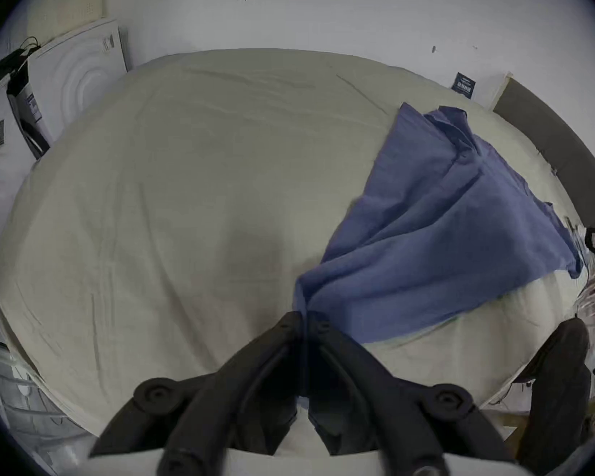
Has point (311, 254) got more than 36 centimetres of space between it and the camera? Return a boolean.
False
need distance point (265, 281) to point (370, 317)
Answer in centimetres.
Roughly 7.7 centimetres.
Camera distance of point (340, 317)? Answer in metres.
Roughly 0.124 metres.
